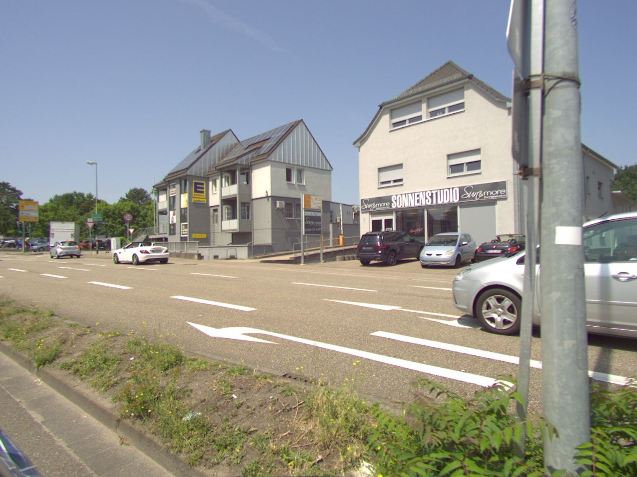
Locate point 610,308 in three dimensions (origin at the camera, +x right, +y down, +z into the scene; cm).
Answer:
(326, 76, 451)

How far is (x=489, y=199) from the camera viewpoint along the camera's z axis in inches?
814

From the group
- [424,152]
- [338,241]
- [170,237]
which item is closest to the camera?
[424,152]

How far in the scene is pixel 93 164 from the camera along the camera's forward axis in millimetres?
44220

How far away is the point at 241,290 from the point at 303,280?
9.72 ft

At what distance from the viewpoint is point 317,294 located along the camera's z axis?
956cm

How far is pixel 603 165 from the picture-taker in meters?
34.4

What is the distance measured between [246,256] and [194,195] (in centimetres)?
1200

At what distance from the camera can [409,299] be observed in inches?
339

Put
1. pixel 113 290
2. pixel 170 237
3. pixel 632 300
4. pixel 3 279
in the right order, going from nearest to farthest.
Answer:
pixel 632 300 → pixel 113 290 → pixel 3 279 → pixel 170 237

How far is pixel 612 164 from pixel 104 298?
136ft

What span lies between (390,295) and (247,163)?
1131 inches

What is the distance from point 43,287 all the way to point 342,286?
938 centimetres

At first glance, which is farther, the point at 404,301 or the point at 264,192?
the point at 264,192

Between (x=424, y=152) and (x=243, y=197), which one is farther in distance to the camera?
(x=243, y=197)

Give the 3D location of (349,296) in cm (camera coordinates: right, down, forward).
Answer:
(71, 130, 923)

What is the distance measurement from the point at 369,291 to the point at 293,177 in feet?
89.2

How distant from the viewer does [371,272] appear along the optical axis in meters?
17.3

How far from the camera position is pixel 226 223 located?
36682 millimetres

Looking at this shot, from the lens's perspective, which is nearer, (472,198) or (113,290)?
(113,290)

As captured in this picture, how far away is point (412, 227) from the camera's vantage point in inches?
1135

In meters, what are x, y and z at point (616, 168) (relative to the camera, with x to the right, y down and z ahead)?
(27.73, -6.30, 37.57)

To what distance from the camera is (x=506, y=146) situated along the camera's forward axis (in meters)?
20.2
